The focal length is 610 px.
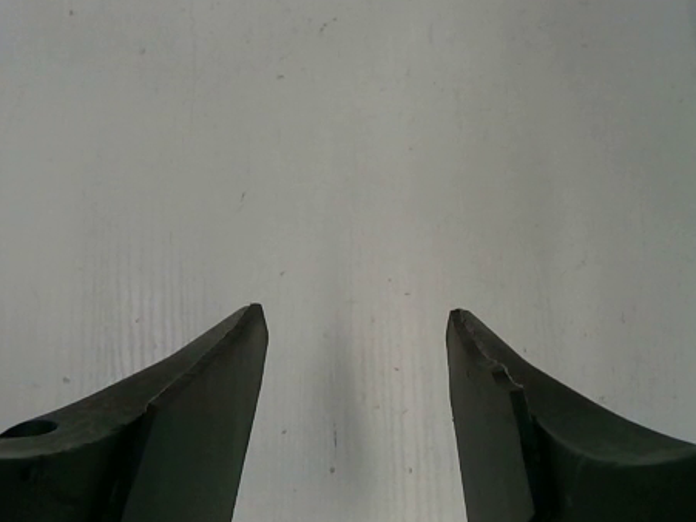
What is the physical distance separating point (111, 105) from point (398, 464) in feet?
0.688

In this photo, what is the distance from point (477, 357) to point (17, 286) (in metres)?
0.231

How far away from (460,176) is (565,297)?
77 mm

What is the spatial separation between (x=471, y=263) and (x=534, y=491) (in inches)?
8.68

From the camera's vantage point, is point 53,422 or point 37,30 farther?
point 37,30

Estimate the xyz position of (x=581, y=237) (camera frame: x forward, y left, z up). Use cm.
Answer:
(29.1, -11.4, 1.2)

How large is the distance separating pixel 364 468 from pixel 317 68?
18.8 cm

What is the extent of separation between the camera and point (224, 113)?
287 mm

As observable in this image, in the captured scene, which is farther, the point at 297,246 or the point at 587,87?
the point at 587,87

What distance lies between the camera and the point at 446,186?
290mm

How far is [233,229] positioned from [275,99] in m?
0.066

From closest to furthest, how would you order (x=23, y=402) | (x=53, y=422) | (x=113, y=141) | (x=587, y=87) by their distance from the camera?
(x=53, y=422) < (x=23, y=402) < (x=113, y=141) < (x=587, y=87)

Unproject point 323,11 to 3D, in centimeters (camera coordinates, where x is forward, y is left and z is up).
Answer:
(29.9, 1.2, 12.4)

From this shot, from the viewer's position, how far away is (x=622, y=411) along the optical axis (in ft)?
0.916

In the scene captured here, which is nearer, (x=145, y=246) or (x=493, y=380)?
(x=493, y=380)

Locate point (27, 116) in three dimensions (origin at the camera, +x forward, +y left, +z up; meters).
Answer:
(0.281, 0.146, 0.066)

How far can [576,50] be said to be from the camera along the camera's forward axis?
306 millimetres

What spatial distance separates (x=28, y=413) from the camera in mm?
261

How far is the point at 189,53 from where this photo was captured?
0.954ft

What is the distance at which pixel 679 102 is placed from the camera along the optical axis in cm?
30.6

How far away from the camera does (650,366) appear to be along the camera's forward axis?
283mm

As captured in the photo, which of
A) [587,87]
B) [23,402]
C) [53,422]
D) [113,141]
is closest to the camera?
[53,422]

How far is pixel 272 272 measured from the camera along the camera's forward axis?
0.911 feet
